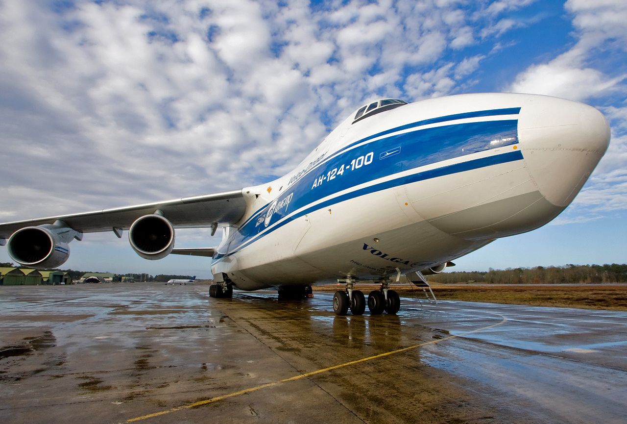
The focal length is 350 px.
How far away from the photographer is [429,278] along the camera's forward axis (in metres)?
69.5

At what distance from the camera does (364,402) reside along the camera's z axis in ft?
8.48

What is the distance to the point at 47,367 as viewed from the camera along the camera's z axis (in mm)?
3496

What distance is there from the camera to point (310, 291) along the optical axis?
17.7 m

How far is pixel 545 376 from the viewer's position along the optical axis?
334cm

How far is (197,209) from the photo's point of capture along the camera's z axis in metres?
12.2

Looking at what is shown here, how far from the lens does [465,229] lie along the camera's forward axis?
5090mm

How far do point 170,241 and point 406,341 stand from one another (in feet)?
24.1

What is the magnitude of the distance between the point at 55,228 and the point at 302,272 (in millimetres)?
8285

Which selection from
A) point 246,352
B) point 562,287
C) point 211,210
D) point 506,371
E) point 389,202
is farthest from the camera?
point 562,287

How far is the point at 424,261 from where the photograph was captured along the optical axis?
6.54m

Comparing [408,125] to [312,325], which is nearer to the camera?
[408,125]

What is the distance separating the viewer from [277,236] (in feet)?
28.8

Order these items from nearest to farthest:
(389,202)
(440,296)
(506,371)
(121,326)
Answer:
(506,371) < (389,202) < (121,326) < (440,296)

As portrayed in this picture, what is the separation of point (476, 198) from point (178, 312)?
766 centimetres

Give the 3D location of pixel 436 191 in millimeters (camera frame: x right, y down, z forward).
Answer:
(1673, -281, 4832)

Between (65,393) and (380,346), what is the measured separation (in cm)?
343

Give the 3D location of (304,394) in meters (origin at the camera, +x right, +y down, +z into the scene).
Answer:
(-0.07, 1.41, 2.74)

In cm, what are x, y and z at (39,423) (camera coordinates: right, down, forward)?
(-168, 129, 217)

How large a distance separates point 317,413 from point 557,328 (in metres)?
6.60

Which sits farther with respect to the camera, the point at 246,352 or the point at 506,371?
the point at 246,352

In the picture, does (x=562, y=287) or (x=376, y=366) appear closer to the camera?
(x=376, y=366)

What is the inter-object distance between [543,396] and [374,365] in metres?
1.47
